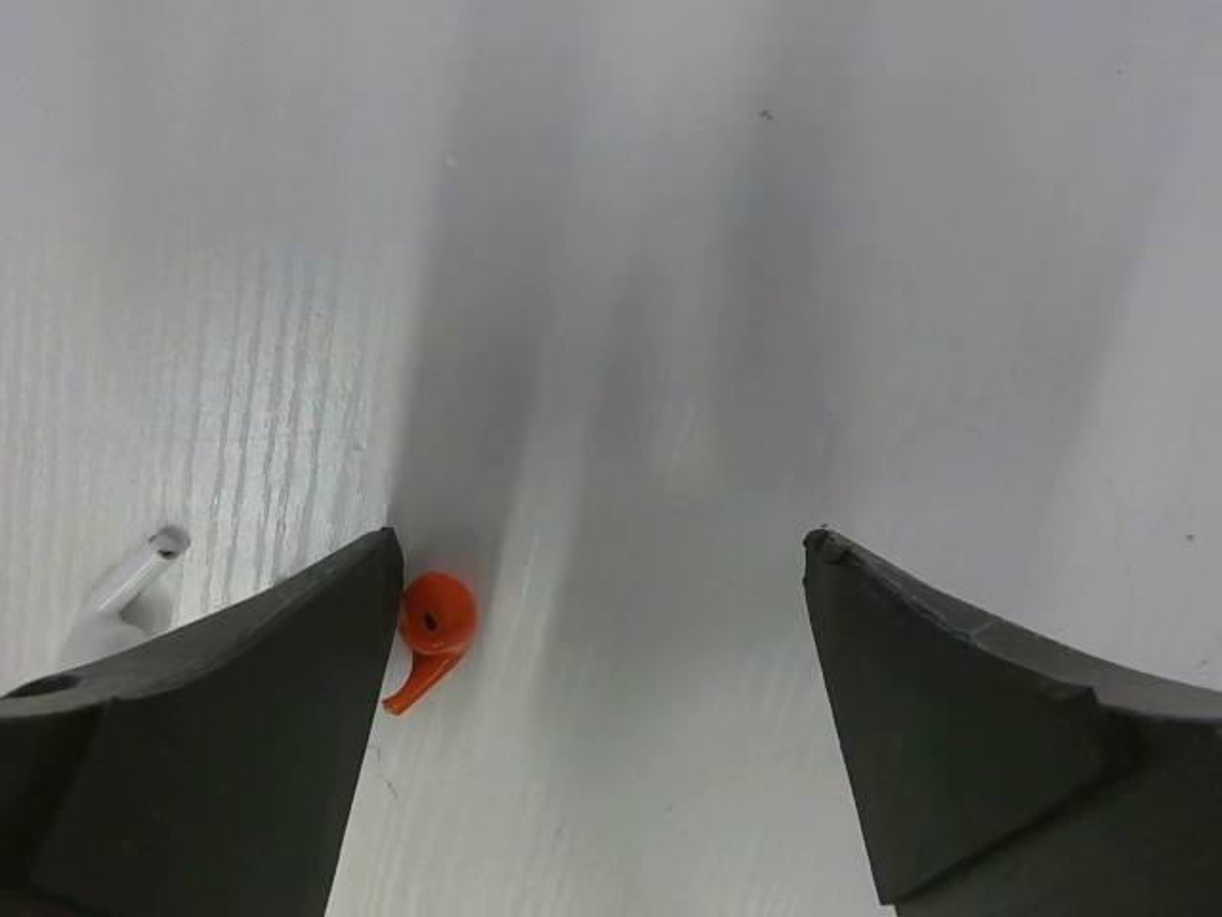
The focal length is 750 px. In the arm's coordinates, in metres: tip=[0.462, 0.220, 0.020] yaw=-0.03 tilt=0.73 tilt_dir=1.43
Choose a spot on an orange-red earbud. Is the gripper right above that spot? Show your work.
Orange-red earbud: pixel (440, 606)
Spot straight below the gripper: (598, 534)
Error right in the picture ≈ -0.034 m
Error up in the picture ≈ -0.014 m
Picture right, in the arm's axes = (cos(yaw), sin(yaw)) = (cos(-0.03), sin(-0.03)) = (1.000, -0.030)
Picture up, in the arm's axes = (-sin(yaw), cos(yaw)) = (0.030, 1.000)
Move = error right * picture right + error up * picture up = -0.034 * (1.000, -0.030) + (-0.014) * (0.030, 1.000) = (-0.034, -0.013) m
Goal = tip + move = (0.462, 0.220) + (-0.034, -0.013) = (0.428, 0.207) m
Length of the move = sqrt((-0.034)^2 + (-0.013)^2) = 0.036 m
Lined up (within 0.02 m)? 0.036 >= 0.02, so no
